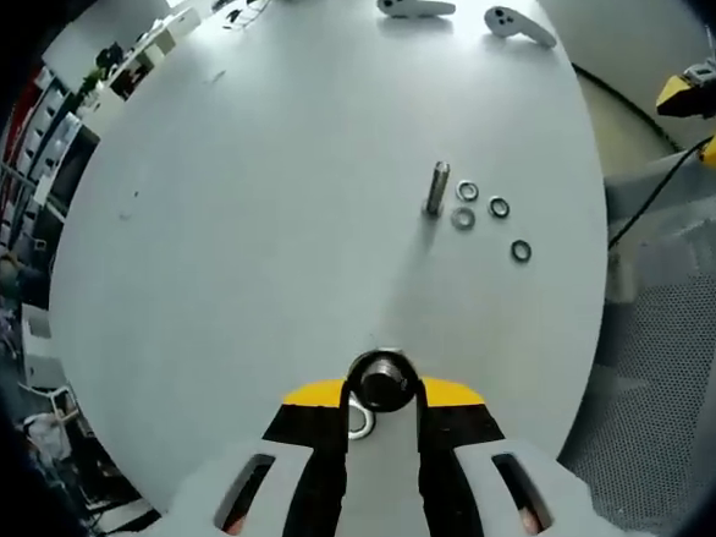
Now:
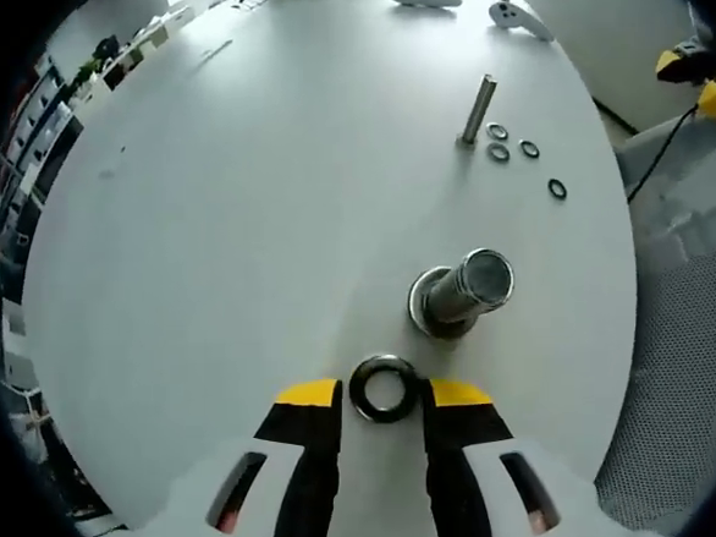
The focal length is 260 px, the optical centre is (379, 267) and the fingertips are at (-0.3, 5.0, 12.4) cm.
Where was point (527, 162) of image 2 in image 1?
[494, 223]
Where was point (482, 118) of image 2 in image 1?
[442, 193]
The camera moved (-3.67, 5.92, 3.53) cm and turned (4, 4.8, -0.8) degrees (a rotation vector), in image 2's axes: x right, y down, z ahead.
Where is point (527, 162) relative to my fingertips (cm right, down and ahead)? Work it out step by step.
In image 1: (494, 223)
Lens distortion: too large to triangulate
Depth ≈ 16.2 cm
Right of the camera ≈ 11.2 cm
Down from the camera ≈ -8.0 cm
Offset = (right, down, depth) - fingertips = (11.2, -8.0, 16.2) - (-0.3, 5.0, 12.4) = (11.5, -13.0, 3.8) cm
Between the fingers? no
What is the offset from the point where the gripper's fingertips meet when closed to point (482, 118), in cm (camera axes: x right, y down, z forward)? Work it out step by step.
In image 1: (442, 193)
Lens distortion: too large to triangulate
Depth ≈ 13.5 cm
Right of the camera ≈ 6.5 cm
Down from the camera ≈ -9.4 cm
Offset = (right, down, depth) - fingertips = (6.5, -9.4, 13.5) - (-0.3, 5.0, 12.4) = (6.8, -14.4, 1.1) cm
Between the fingers? no
